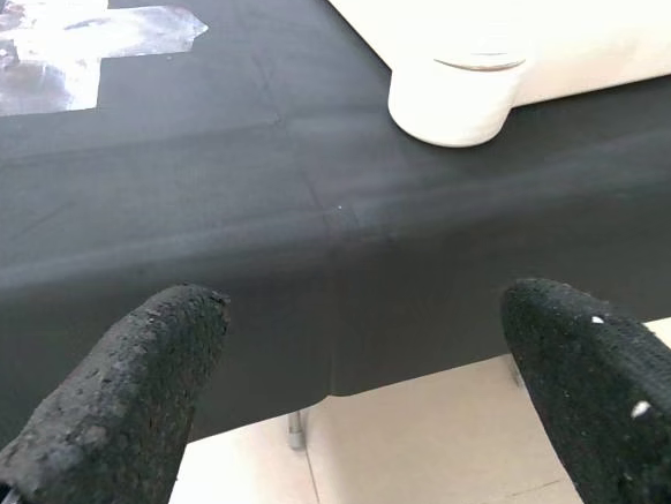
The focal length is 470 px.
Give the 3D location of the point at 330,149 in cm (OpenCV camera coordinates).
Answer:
(-0.2, -5.1, 23.7)

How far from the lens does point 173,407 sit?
73mm

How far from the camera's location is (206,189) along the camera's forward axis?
218 millimetres

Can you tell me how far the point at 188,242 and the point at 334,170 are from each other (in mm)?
77

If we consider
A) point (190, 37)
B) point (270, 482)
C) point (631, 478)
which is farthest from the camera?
point (270, 482)

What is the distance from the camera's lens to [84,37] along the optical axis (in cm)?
29.6

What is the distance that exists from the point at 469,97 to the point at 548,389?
15.7 cm

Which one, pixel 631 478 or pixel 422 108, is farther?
pixel 422 108

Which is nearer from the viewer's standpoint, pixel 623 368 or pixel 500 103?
pixel 623 368

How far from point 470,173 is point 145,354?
0.193 m

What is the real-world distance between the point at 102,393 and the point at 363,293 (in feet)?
0.563

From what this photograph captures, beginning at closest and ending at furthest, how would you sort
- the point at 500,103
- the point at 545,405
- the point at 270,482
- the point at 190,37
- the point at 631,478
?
the point at 631,478 < the point at 545,405 < the point at 500,103 < the point at 190,37 < the point at 270,482

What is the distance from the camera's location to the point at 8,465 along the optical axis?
0.052 metres

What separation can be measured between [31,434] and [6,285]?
0.156 meters

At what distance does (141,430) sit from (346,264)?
6.12 inches

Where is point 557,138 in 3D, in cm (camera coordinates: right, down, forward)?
(11.6, -5.9, 24.8)

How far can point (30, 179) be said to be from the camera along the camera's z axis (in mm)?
216

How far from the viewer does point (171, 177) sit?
22.2cm

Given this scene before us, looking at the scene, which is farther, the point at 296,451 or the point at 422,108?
the point at 296,451

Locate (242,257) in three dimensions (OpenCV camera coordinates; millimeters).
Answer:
(-40, 3, 203)

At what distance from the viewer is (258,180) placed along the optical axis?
0.223 m

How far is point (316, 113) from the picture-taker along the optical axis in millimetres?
254

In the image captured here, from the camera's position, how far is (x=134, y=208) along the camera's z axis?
20.9 cm
